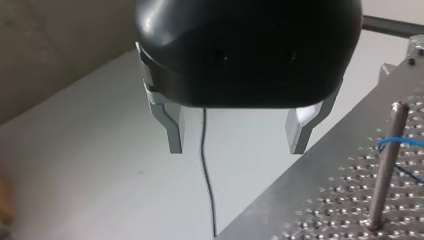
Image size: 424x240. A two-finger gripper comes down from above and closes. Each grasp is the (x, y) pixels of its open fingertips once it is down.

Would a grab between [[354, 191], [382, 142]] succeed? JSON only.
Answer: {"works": false, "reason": "finger_hits_object"}

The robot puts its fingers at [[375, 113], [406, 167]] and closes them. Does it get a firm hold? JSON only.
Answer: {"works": true}

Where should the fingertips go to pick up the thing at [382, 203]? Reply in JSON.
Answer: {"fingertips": [[375, 144], [414, 131]]}

